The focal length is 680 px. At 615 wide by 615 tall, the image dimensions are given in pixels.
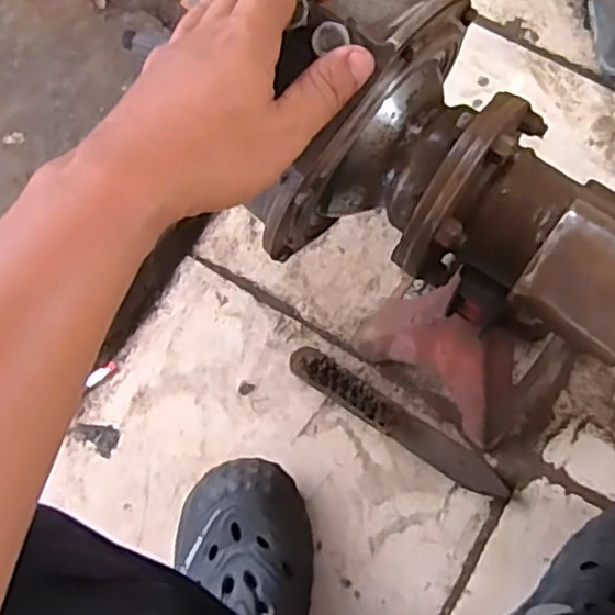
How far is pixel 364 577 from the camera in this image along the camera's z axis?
64.5cm

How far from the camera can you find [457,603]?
633 mm

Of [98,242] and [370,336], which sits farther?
[370,336]

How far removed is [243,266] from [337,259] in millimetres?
99

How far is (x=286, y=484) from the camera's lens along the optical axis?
638 mm

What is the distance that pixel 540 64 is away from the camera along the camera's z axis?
0.724 meters

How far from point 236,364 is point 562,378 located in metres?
0.323

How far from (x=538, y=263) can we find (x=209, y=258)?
45.1cm

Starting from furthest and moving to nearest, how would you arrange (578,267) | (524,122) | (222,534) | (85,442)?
(85,442), (222,534), (524,122), (578,267)

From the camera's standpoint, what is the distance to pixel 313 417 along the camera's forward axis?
68.3 cm

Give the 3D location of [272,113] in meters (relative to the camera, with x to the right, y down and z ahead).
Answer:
(-0.014, -0.082, 0.281)

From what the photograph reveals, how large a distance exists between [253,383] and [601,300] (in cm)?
42.3

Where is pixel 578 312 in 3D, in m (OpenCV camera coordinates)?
(0.139, 0.002, 0.337)

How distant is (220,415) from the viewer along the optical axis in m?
0.694

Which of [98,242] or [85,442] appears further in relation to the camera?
[85,442]

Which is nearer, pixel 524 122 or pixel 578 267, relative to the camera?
pixel 578 267

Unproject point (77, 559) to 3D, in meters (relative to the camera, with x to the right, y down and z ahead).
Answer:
(-0.099, 0.109, 0.335)

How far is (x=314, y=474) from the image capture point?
67.1 cm

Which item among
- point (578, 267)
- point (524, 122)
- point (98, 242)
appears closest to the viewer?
point (98, 242)

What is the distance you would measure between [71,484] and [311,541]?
233 mm

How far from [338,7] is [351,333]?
0.399 metres

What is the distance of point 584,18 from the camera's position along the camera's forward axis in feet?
2.380

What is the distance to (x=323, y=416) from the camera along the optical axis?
683mm
